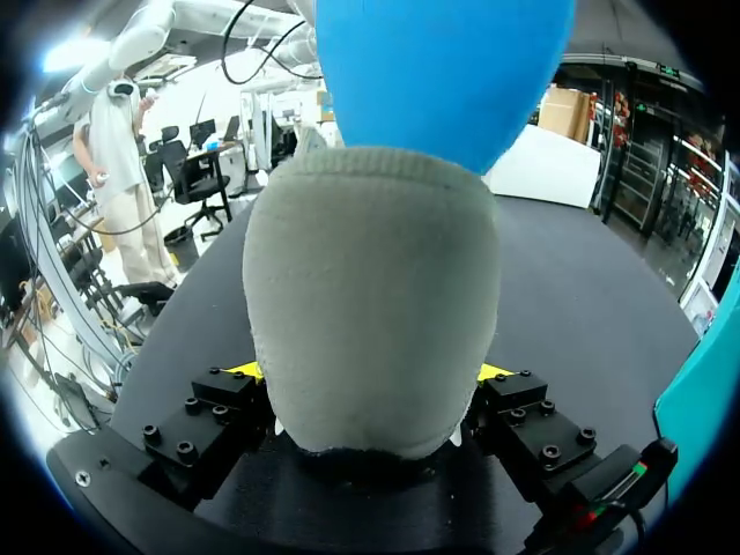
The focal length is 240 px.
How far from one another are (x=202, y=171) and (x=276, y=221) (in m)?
2.542

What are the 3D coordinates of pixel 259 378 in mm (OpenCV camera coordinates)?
(-41, 38, 76)

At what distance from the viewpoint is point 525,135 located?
310 millimetres

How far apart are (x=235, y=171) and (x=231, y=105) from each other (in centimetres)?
269.9

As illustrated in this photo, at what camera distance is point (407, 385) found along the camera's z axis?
0.169ft

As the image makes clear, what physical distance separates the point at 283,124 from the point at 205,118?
5.852 ft

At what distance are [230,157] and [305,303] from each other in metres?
2.709

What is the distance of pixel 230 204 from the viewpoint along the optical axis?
167.3 centimetres

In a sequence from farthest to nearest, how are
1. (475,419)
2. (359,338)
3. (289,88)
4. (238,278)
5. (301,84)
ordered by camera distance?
(289,88)
(301,84)
(238,278)
(475,419)
(359,338)

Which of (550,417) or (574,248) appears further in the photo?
(574,248)

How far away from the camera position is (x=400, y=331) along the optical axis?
1.88 inches

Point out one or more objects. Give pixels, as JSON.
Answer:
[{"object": "insole", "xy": [444, 69]}]

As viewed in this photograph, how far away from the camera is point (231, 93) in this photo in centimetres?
304.1

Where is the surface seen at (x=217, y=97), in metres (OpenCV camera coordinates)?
(-2.922, -3.322, 3.048)

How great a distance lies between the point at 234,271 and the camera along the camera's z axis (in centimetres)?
20.7

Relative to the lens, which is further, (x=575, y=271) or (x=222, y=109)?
(x=222, y=109)

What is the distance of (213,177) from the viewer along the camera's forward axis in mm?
1900

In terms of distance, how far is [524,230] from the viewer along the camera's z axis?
278 millimetres
